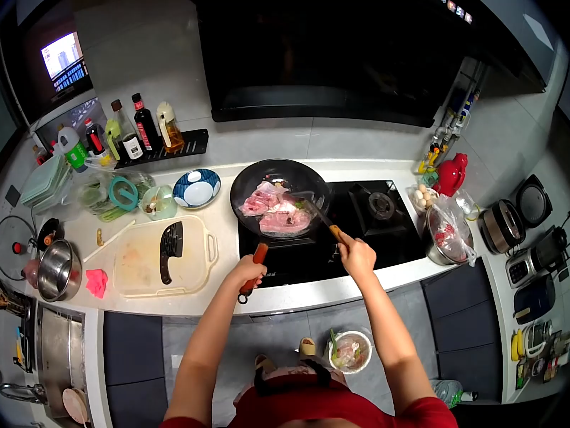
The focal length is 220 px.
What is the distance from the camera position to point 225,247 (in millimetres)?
762

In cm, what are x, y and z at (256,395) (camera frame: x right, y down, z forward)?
(-6.1, 43.2, 38.5)

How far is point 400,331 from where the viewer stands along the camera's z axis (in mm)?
346

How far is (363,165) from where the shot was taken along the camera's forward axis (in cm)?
100.9

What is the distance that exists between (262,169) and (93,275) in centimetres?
79.9

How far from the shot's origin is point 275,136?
0.875m

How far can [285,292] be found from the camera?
69.7 cm

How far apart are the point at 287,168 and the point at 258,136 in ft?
0.833

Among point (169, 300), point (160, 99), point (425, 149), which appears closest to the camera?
point (160, 99)

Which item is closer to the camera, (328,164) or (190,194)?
(190,194)

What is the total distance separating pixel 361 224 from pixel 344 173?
0.828 ft

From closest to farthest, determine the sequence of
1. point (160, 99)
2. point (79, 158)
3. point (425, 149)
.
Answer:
point (160, 99) → point (79, 158) → point (425, 149)

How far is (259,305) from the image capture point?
671 mm

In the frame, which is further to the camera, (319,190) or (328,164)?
(328,164)

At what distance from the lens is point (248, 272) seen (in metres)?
0.485

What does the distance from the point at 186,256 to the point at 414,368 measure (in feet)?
2.447

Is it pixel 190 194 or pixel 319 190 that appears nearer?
pixel 319 190

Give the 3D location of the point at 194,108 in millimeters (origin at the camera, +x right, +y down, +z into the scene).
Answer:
(-310, -370, 651)

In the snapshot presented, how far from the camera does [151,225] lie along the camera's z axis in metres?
0.765

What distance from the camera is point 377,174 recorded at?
3.289 ft

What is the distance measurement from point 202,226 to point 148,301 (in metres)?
0.352

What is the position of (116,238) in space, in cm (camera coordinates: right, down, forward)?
(-70.3, 10.3, 71.5)

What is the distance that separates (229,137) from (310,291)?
66.5 cm
